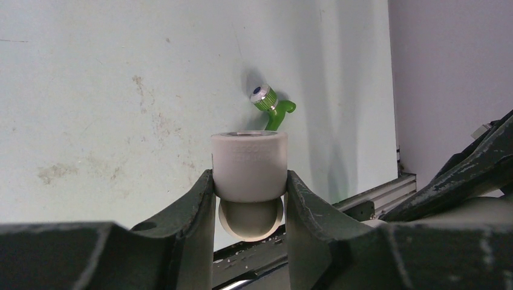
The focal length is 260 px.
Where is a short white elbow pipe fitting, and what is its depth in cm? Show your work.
Pixel: (248, 151)
Opposite edges: (215, 186), (285, 186)
Size in pixels = 285 - 215 = 70 px
Actual size ~ 3.3 cm
Depth = focal length * actual size / size in pixels = 260 * 3.3 / 70 = 12.3 cm
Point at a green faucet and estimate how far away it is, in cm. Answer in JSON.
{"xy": [264, 99], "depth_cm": 40.8}
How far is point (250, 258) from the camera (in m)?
0.442
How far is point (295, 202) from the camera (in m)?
0.101
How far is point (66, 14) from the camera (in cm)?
29.7
